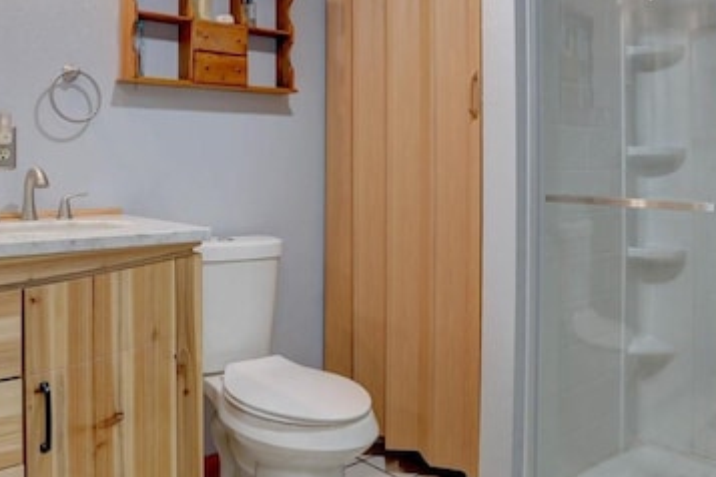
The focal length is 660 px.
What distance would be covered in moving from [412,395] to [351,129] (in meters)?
1.01

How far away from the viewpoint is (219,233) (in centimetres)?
235

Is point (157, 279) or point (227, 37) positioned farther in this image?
point (227, 37)

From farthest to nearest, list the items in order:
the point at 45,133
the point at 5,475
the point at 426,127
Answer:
the point at 426,127 > the point at 45,133 > the point at 5,475

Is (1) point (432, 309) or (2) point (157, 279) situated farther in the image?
(1) point (432, 309)

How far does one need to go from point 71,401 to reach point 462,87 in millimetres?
1470

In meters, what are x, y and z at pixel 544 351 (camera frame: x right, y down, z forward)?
(0.58, 0.35, 2.14)

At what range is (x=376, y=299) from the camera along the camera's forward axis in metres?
2.52

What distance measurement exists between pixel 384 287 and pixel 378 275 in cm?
5

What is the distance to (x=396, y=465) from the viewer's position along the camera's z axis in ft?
8.36

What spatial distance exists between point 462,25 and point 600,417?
1.32m

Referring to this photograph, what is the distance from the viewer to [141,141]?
2.14 m

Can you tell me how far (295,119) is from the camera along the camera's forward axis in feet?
8.36

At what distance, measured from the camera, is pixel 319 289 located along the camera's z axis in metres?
2.70

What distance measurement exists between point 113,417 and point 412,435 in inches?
47.3

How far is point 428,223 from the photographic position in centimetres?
232

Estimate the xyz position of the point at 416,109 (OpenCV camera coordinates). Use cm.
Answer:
(20, -46, 231)

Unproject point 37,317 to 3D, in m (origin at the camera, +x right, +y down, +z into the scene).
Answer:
(-0.70, 0.17, 1.42)

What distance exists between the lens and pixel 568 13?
2.04 m

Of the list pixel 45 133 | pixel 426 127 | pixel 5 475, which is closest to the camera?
pixel 5 475

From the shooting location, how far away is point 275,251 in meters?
2.24

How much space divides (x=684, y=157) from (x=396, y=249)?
0.98m
